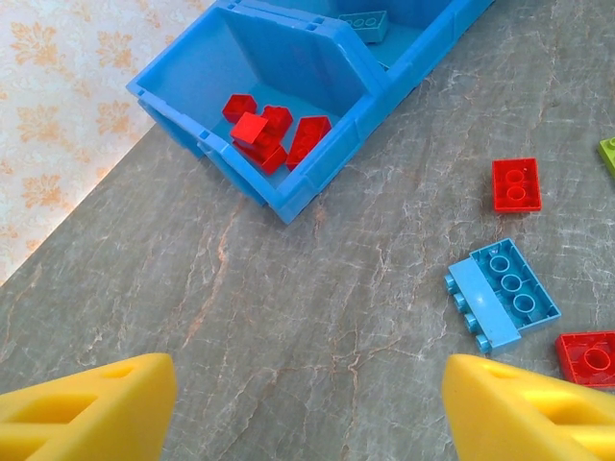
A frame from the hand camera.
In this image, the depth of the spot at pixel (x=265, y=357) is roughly 32.9 centimetres.
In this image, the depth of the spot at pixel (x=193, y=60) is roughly 44.8 centimetres.
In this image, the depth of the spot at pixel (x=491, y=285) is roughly 27.6 centimetres.
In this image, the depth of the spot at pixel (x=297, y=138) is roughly 40.7 centimetres.
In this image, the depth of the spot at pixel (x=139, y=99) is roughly 40.6 centimetres.
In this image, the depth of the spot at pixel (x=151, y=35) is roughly 54.5 centimetres.
